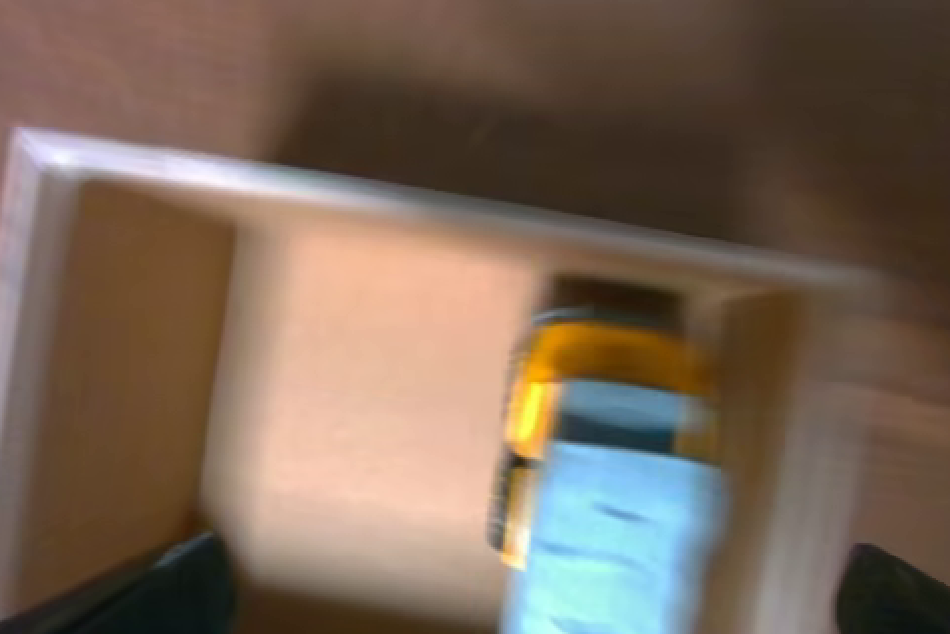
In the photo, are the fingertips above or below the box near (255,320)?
The fingertips appear below the box near (255,320) in the photo.
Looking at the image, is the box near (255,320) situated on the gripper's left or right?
Left, as far as I can tell.
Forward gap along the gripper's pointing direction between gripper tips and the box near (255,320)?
The box near (255,320): 15.9 centimetres.
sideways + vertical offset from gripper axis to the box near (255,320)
Go 10.5 centimetres to the left and 2.0 centimetres down.
